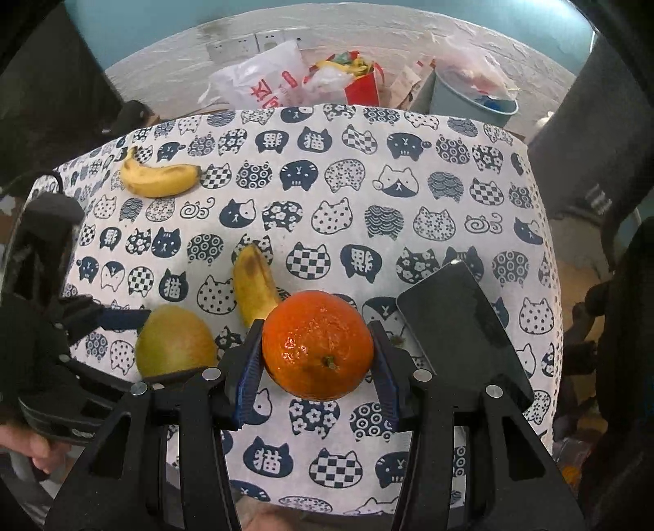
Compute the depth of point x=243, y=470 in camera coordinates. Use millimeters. That's 143 millimeters.
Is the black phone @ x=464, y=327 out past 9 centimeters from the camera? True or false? True
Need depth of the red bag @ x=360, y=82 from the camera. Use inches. About 18.6 inches from the camera.
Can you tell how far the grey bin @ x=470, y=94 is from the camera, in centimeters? Looks like 40.4 centimeters.
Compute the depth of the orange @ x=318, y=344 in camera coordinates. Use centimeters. It's 8.5 centimeters away.
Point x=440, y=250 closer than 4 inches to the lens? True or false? False
